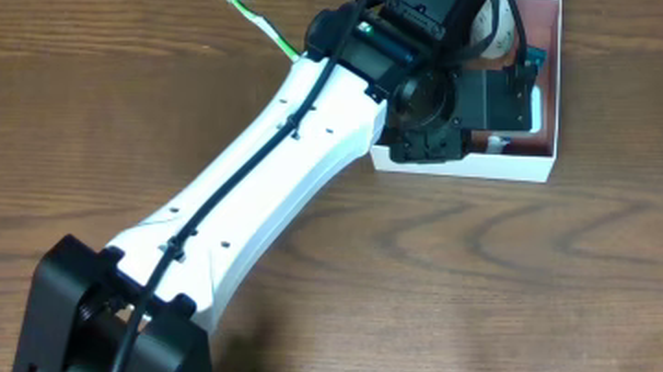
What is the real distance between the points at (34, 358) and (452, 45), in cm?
34.2
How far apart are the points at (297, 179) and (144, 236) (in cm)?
8.9
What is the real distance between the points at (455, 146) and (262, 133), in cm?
24.3
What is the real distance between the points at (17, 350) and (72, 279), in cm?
6.9
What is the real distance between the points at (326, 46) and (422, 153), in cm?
20.0
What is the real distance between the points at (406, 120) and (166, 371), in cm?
29.6
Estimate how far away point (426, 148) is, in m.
0.71
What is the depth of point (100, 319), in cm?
47.2
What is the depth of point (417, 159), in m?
0.71
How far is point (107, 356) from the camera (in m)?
0.46
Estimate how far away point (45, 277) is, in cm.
42.0
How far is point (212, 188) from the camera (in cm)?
46.2
